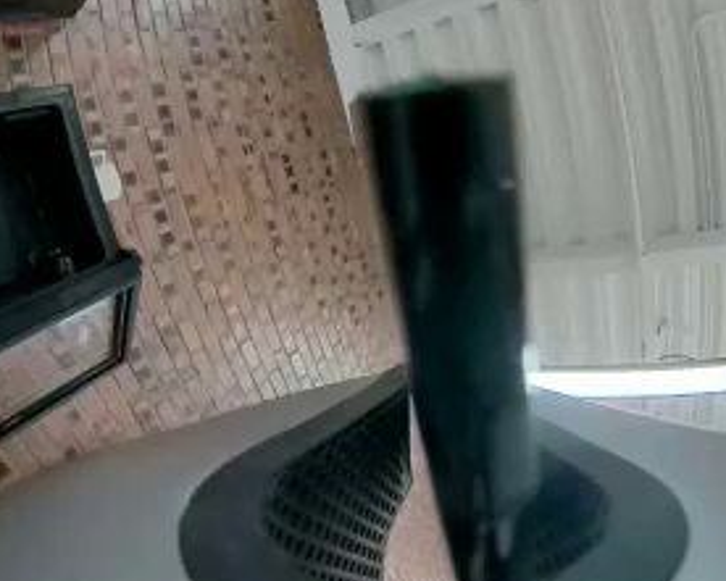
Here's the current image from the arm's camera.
Does the point at [248, 135] sit beyond the 0.6 m mark from the camera? Answer yes or no. Yes.
Camera distance of the point at [161, 387]? I need it in meters. Answer in a sentence. In this image, the depth of the point at [161, 387] is roughly 1.20 m.
distance from camera to the point at [527, 67]? I need it in meters. Answer in a sentence. The camera's distance to the point at [527, 67] comes out to 1.70 m.
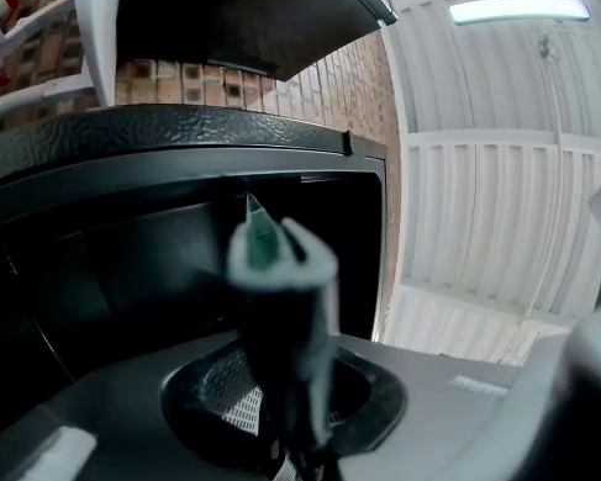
Does the point at [265, 105] sit beyond the 1 m mark from the camera? Answer yes or no. No.
Camera distance of the point at [425, 102]? I need it in meters. Answer in a sentence. In this image, the depth of the point at [425, 102] is roughly 1.39 m.
distance from camera to the point at [156, 227]? I need it in meters. Answer in a sentence. The camera's distance to the point at [156, 227] comes out to 0.29 m.
